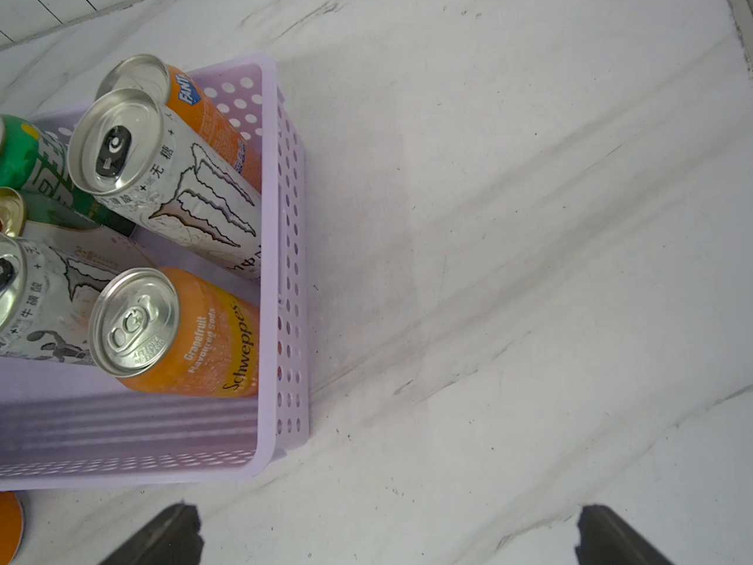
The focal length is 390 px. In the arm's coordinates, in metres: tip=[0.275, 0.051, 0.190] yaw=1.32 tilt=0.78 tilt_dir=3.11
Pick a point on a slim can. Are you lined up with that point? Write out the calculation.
Slim can: at (143, 161)
Going straight down, the gripper lands at: (446, 466)
Gap right in the picture ≈ -0.127 m
Gap up in the picture ≈ 0.132 m
Picture right, in the arm's axes = (cos(yaw), sin(yaw)) = (cos(1.32), sin(1.32)) = (0.248, 0.969)
Picture up, in the arm's axes = (-sin(yaw), cos(yaw)) = (-0.969, 0.248)
Move = gap right * picture right + gap up * picture up = -0.127 * (0.248, 0.969) + 0.132 * (-0.969, 0.248) = (-0.159, -0.090) m
Goal = tip + move = (0.275, 0.051) + (-0.159, -0.090) = (0.116, -0.039) m
Length of the move = sqrt((-0.159)^2 + (-0.090)^2) = 0.183 m
Lined up (within 0.02 m)? 0.183 >= 0.02, so no
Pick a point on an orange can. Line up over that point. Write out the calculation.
Orange can: at (174, 332)
Going straight down, the gripper lands at: (446, 466)
Gap right in the picture ≈ -0.124 m
Gap up in the picture ≈ 0.063 m
Picture right, in the arm's axes = (cos(yaw), sin(yaw)) = (cos(1.32), sin(1.32)) = (0.248, 0.969)
Picture up, in the arm's axes = (-sin(yaw), cos(yaw)) = (-0.969, 0.248)
Move = gap right * picture right + gap up * picture up = -0.124 * (0.248, 0.969) + 0.063 * (-0.969, 0.248) = (-0.092, -0.105) m
Goal = tip + move = (0.275, 0.051) + (-0.092, -0.105) = (0.183, -0.054) m
Length of the move = sqrt((-0.092)^2 + (-0.105)^2) = 0.140 m
Lined up before the move (within 0.02 m)? 0.140 >= 0.02, so no
